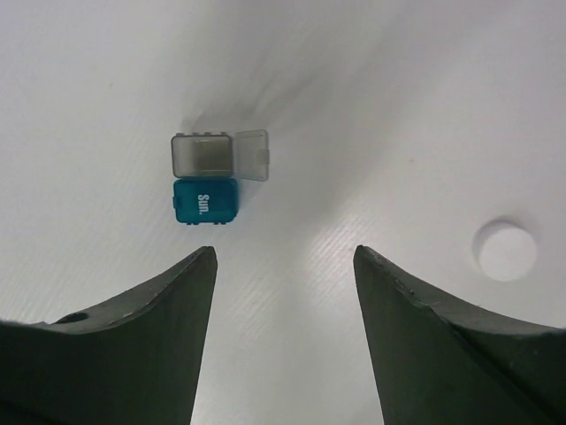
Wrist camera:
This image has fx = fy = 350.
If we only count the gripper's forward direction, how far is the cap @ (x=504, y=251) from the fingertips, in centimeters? Close to 5.0 centimeters.
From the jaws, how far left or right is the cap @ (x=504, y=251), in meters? Just about 0.154 meters right.
